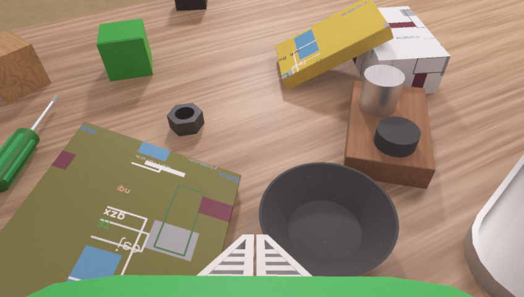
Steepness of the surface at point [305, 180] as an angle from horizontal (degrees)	48
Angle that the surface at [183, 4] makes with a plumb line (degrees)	0
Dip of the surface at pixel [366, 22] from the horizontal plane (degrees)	27
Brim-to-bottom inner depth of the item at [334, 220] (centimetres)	2
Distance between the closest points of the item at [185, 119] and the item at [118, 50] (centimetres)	8
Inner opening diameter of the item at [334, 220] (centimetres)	8
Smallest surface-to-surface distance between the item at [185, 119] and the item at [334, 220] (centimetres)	9
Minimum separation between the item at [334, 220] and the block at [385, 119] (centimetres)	1
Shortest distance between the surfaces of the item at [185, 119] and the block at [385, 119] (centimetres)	12
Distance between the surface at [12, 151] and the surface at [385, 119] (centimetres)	28
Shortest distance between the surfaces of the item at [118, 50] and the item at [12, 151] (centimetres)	5
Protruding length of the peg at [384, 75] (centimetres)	3
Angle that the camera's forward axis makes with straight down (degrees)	45
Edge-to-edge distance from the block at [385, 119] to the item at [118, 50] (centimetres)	20
